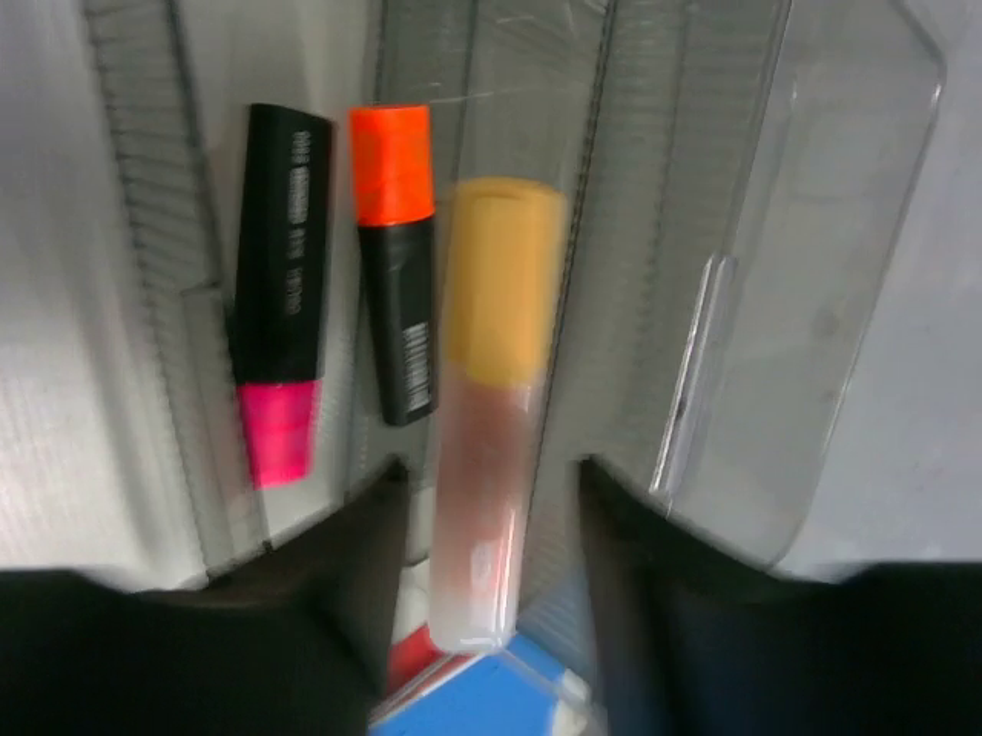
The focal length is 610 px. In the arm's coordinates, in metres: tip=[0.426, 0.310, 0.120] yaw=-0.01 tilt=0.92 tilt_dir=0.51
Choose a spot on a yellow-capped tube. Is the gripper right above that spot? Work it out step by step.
Yellow-capped tube: pixel (488, 414)
Spot straight below the gripper: (490, 466)
Offset right in the picture: about -0.004 m
Offset up in the picture: about 0.018 m
Picture right, in the arm's axes = (cos(yaw), sin(yaw)) = (cos(-0.01), sin(-0.01)) = (1.000, -0.010)
Picture up, in the arm's axes = (-sin(yaw), cos(yaw)) = (0.010, 1.000)
Move = offset right * picture right + offset up * picture up = -0.004 * (1.000, -0.010) + 0.018 * (0.010, 1.000) = (-0.004, 0.018) m
Target = tip + move = (0.426, 0.310) + (-0.004, 0.018) = (0.422, 0.328) m
Distance to move = sqrt((-0.004)^2 + 0.018^2) = 0.018 m
Lined up (within 0.02 m)? 0.018 < 0.02, so yes
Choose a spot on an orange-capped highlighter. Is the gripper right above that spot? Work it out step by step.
Orange-capped highlighter: pixel (396, 261)
Spot straight below the gripper: (490, 466)
Offset right in the picture: about 0.026 m (as if seen from straight overhead; perspective puts the point's pixel left of the landing spot)
Offset up in the picture: about 0.036 m
Picture right, in the arm's axes = (cos(yaw), sin(yaw)) = (cos(-0.01), sin(-0.01)) = (1.000, -0.010)
Picture up, in the arm's axes = (-sin(yaw), cos(yaw)) = (0.010, 1.000)
Move = offset right * picture right + offset up * picture up = 0.026 * (1.000, -0.010) + 0.036 * (0.010, 1.000) = (0.026, 0.036) m
Target = tip + move = (0.426, 0.310) + (0.026, 0.036) = (0.452, 0.346) m
Distance to move = sqrt(0.026^2 + 0.036^2) = 0.044 m
Lined up (within 0.02 m)? 0.044 >= 0.02, so no
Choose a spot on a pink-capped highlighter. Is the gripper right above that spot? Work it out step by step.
Pink-capped highlighter: pixel (276, 292)
Spot straight below the gripper: (490, 466)
Offset right in the picture: about -0.013 m
Offset up in the picture: about 0.035 m
Picture right, in the arm's axes = (cos(yaw), sin(yaw)) = (cos(-0.01), sin(-0.01)) = (1.000, -0.010)
Picture up, in the arm's axes = (-sin(yaw), cos(yaw)) = (0.010, 1.000)
Move = offset right * picture right + offset up * picture up = -0.013 * (1.000, -0.010) + 0.035 * (0.010, 1.000) = (-0.013, 0.035) m
Target = tip + move = (0.426, 0.310) + (-0.013, 0.035) = (0.413, 0.345) m
Distance to move = sqrt((-0.013)^2 + 0.035^2) = 0.037 m
Lined up (within 0.02 m)? 0.037 >= 0.02, so no
